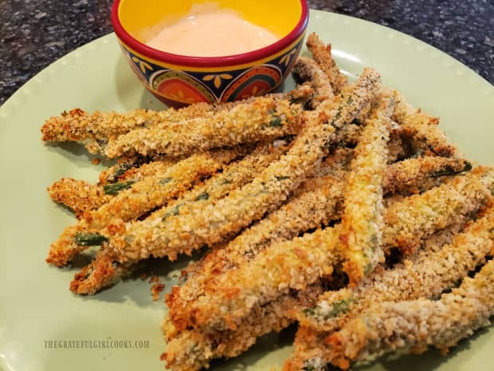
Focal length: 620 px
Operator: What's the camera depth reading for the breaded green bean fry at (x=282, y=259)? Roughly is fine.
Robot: 21 cm
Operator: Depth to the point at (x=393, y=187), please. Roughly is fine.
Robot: 24 cm
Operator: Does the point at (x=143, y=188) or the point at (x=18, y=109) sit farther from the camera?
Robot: The point at (x=18, y=109)
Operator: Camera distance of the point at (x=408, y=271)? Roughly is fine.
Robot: 21 cm
